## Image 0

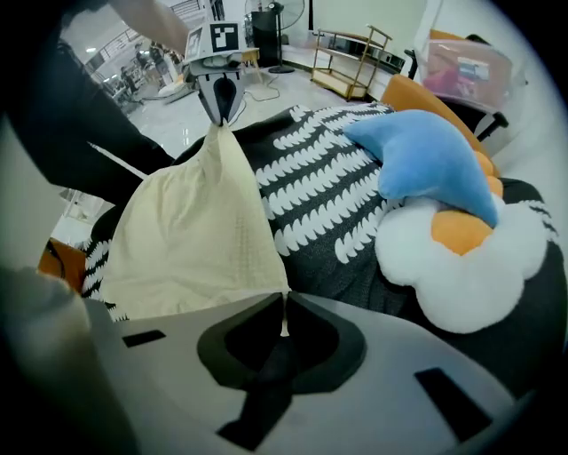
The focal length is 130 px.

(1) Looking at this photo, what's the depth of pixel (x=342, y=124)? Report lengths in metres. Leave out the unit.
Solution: 0.298
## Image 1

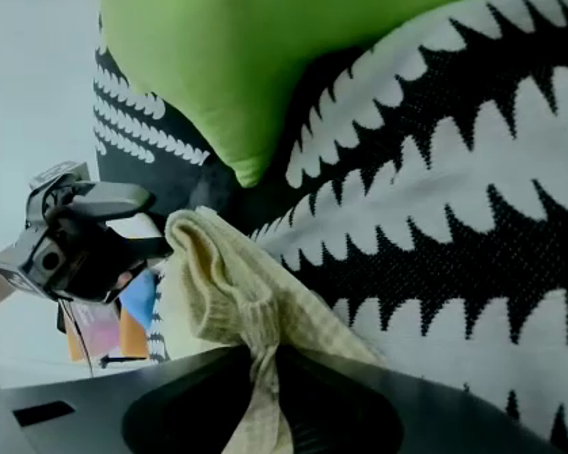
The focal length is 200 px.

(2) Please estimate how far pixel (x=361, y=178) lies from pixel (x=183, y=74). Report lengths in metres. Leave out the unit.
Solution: 0.121
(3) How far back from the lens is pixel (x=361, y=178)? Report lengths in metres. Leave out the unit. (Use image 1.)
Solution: 0.093
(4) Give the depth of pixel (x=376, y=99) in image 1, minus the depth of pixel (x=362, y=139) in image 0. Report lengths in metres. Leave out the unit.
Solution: -0.164
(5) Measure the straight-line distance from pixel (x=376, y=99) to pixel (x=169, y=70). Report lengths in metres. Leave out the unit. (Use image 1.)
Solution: 0.122
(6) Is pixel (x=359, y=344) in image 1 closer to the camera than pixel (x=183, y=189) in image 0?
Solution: Yes
